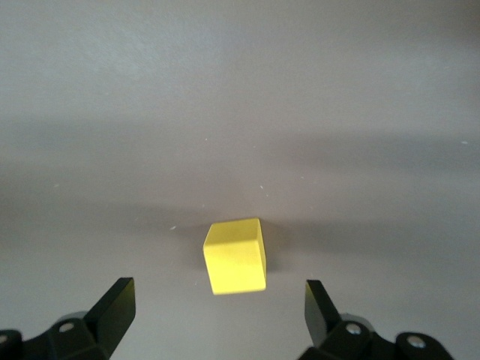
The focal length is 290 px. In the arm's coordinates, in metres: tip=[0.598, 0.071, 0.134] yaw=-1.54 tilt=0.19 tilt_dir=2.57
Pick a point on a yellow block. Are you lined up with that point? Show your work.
Yellow block: at (234, 251)
Where the gripper would land: (243, 206)
Gap right in the image ≈ -0.004 m
Gap up in the image ≈ -0.022 m
Image right, in the arm's axes = (cos(yaw), sin(yaw)) = (cos(-1.54), sin(-1.54)) = (0.031, -1.000)
Image up, in the arm's axes = (-sin(yaw), cos(yaw)) = (1.000, 0.031)
Move = gap right · image right + gap up · image up = -0.004 · (0.031, -1.000) + (-0.022) · (1.000, 0.031) = (-0.022, 0.003) m
Goal = tip + move = (0.598, 0.071) + (-0.022, 0.003) = (0.576, 0.074) m
Length of the move = √((-0.022)² + 0.003²) = 0.022 m
Lined up (within 0.02 m)? 0.022 ≥ 0.02, so no
